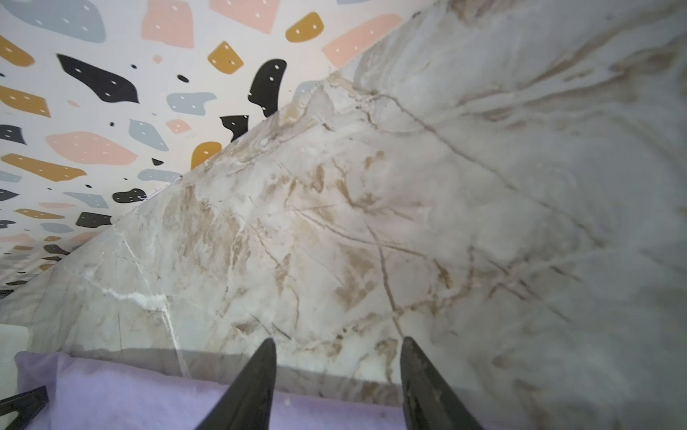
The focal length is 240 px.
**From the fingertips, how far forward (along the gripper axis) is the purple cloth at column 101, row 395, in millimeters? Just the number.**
66

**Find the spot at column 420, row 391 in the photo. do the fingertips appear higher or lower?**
higher

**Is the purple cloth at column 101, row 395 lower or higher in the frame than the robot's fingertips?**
lower

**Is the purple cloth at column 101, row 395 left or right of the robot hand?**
left

